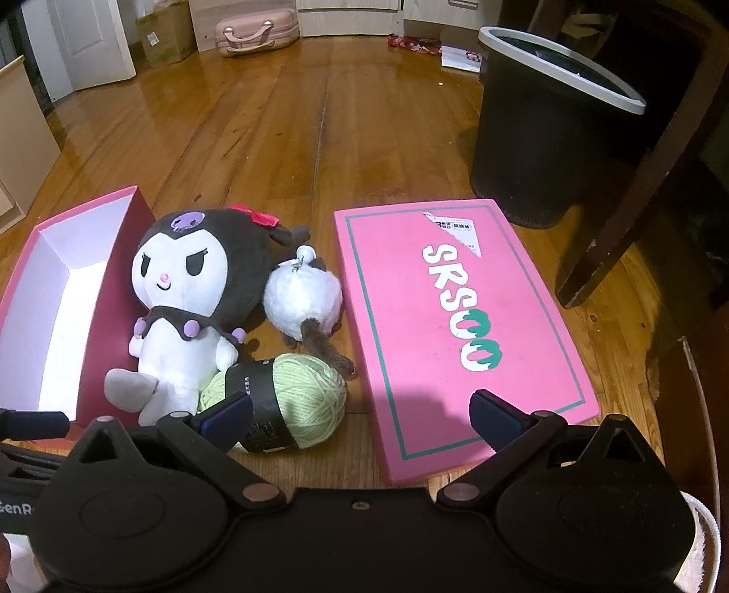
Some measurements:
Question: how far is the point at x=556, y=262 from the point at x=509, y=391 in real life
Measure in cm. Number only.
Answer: 23.5

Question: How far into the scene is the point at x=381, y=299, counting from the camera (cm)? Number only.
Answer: 29.9

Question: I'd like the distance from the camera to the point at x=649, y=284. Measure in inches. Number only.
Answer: 14.9

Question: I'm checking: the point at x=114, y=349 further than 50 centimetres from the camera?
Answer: nope

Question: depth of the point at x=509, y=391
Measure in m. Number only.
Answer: 0.255

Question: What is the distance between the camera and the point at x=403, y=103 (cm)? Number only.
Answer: 61.3

